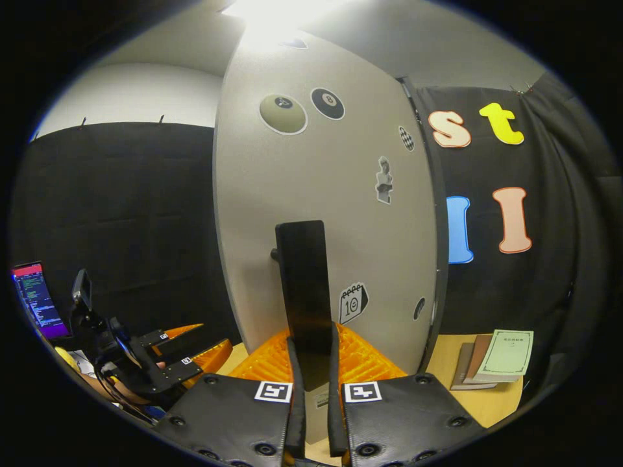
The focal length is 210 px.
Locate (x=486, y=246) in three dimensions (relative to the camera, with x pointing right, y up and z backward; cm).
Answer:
(70.7, -5.3, -61.9)

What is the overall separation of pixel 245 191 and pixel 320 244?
2.45 inches

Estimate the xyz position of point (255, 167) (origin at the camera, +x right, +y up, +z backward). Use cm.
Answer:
(-3.8, 5.1, -13.1)

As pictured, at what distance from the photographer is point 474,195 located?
0.623 meters

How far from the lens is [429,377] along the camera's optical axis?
5.9cm

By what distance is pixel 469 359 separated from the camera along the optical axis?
38.6cm

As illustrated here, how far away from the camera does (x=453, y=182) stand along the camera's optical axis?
0.660 m

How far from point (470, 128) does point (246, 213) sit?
0.968 meters

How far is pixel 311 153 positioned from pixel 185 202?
34.8 cm

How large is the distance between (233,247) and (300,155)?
92 millimetres

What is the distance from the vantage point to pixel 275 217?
5.52 inches

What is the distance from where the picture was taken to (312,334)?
0.111m

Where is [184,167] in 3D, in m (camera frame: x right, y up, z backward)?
(-0.279, 0.167, -0.373)

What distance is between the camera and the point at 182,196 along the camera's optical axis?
14.65 inches

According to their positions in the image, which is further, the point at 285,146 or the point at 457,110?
the point at 457,110

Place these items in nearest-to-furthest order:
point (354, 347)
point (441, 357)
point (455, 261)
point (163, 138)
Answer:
point (354, 347) → point (163, 138) → point (441, 357) → point (455, 261)

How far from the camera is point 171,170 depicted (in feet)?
1.130

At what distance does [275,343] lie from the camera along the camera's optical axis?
0.112 meters

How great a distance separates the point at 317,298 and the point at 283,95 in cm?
17.9

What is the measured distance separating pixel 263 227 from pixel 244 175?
0.137 feet

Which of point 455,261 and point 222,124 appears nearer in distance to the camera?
point 222,124

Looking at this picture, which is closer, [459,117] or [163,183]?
[163,183]

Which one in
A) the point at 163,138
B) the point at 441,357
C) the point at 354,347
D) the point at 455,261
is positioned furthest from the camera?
the point at 455,261
